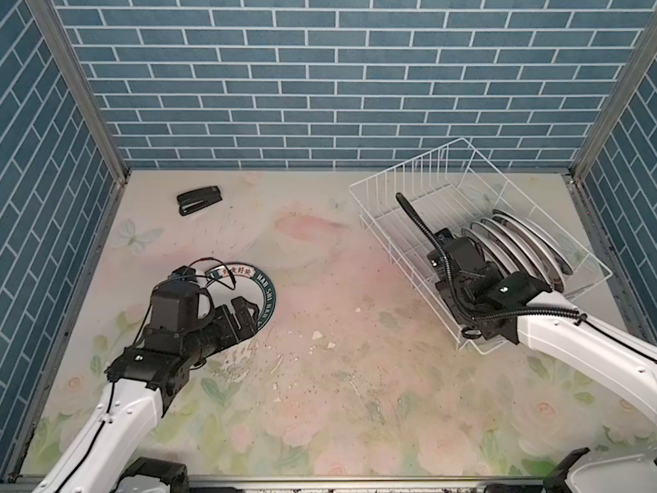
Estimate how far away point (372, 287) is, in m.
1.035
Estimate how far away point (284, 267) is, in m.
1.052
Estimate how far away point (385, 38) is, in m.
0.988
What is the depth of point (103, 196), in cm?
121.3
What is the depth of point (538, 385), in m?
0.891
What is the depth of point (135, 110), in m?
1.131
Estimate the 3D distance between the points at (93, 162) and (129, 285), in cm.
33.2
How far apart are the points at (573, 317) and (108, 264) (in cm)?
93.1
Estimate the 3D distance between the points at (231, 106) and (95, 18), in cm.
31.8
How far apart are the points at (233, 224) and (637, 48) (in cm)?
94.8
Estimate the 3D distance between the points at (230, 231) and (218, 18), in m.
0.459
